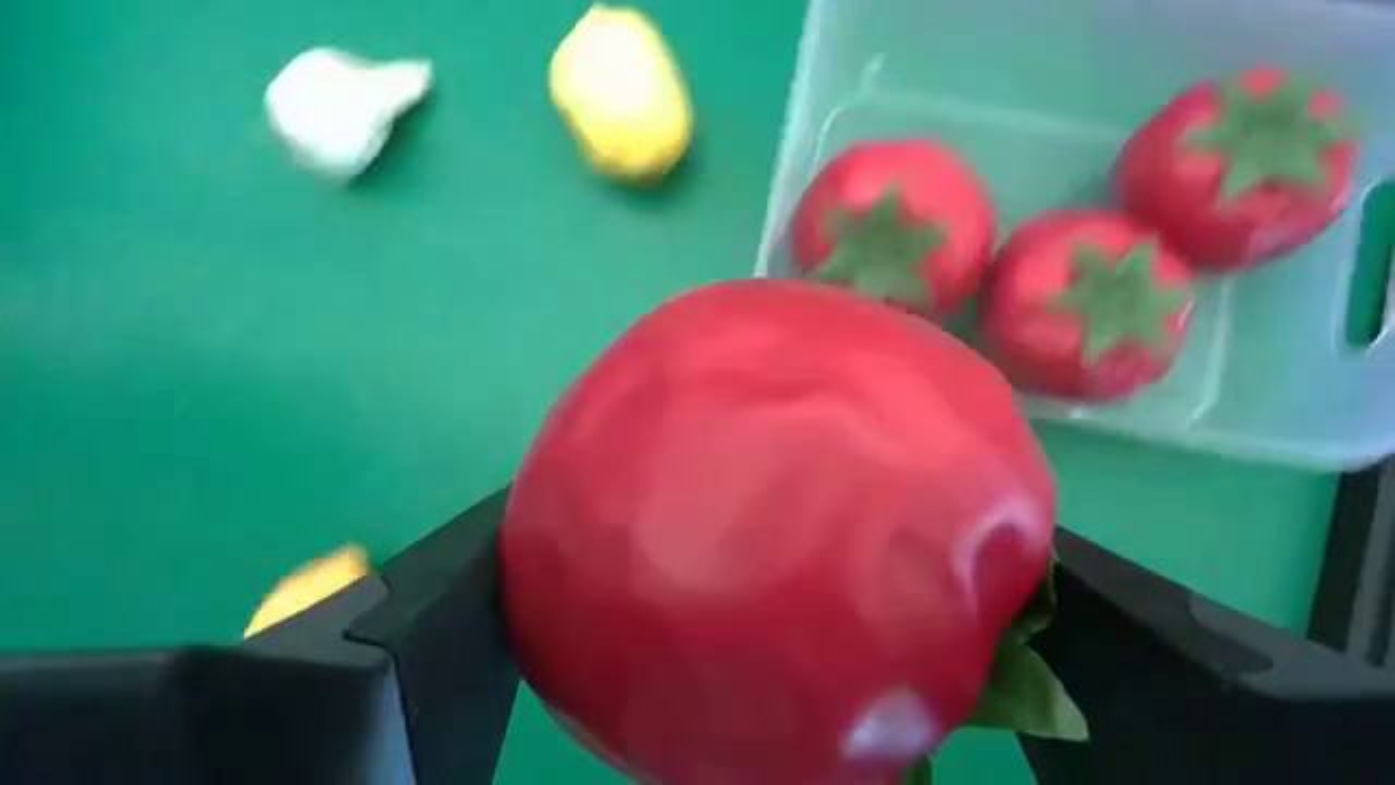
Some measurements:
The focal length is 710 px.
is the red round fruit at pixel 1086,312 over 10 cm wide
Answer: no
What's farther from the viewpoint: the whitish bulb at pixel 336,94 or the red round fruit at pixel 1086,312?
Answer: the whitish bulb
